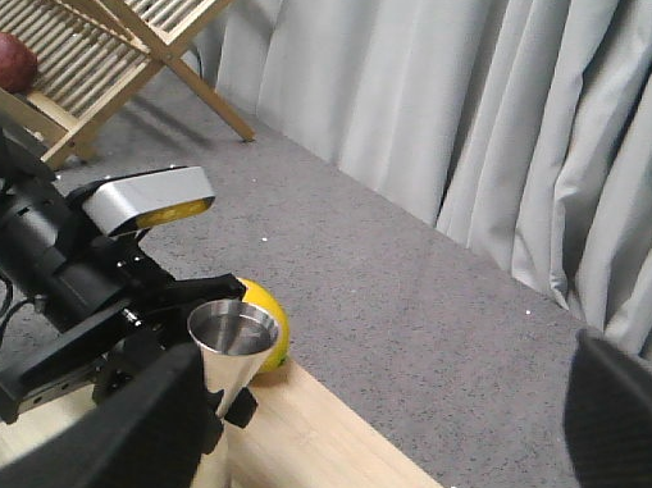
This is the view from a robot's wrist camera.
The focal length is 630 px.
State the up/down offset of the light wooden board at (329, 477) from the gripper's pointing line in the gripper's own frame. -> 24.2 centimeters down
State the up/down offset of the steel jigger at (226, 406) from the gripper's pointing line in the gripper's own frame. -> 14.4 centimeters down
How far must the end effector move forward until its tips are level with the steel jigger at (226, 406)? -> Roughly 18.3 centimeters
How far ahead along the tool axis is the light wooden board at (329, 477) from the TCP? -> Roughly 23.6 centimeters
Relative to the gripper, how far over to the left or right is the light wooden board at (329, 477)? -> 4.2 centimeters left
